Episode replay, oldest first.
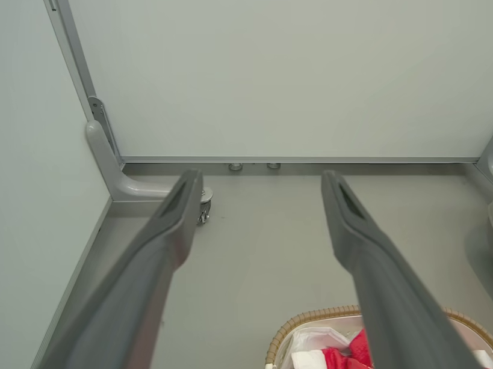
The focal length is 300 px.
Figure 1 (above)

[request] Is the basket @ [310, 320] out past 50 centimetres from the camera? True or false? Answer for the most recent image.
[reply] False.
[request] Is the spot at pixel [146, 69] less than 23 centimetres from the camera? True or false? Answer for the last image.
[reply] False.
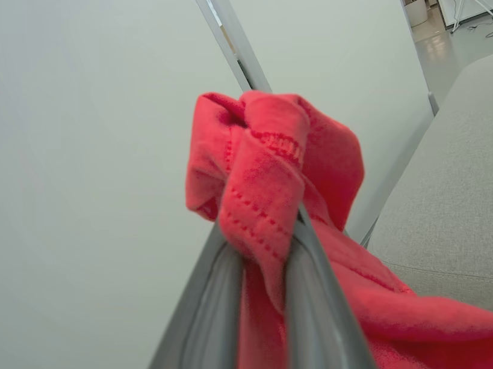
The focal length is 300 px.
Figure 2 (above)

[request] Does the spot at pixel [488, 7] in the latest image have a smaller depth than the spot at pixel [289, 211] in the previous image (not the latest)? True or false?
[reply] False.
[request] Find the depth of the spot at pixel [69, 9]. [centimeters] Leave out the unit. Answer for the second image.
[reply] 45.7
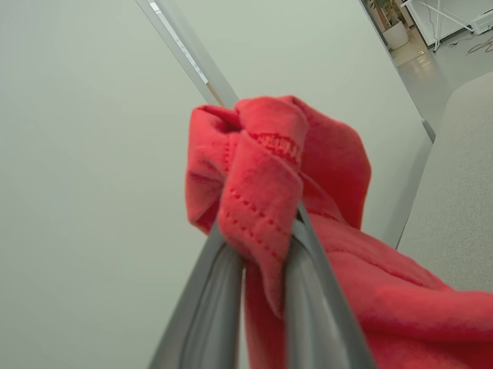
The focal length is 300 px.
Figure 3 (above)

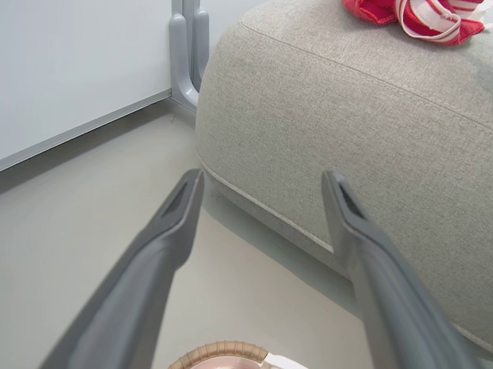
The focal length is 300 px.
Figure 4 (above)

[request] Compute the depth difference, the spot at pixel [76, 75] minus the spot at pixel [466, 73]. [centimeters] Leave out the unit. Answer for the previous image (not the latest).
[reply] -179.0
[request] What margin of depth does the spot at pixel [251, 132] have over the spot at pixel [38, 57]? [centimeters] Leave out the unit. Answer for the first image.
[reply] 31.2
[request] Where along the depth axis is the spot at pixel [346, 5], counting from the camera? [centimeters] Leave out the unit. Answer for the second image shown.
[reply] 93.8
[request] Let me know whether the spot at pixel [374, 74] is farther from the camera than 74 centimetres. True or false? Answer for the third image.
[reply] True.
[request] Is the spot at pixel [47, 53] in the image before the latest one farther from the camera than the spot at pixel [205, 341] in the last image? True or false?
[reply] True.
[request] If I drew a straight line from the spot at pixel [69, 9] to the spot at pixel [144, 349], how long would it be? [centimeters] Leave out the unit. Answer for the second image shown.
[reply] 59.3
